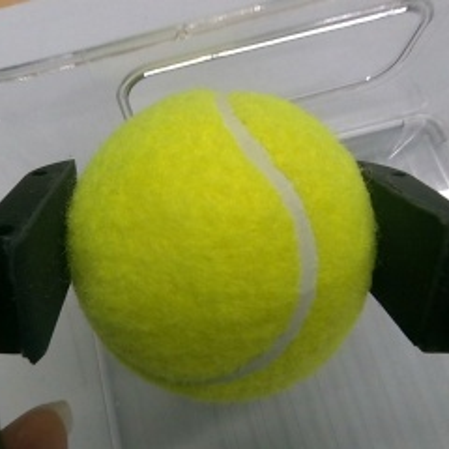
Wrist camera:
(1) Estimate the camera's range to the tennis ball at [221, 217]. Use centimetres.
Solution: It's about 7.4 centimetres away.
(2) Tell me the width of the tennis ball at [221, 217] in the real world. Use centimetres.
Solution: 6.6 centimetres or so.
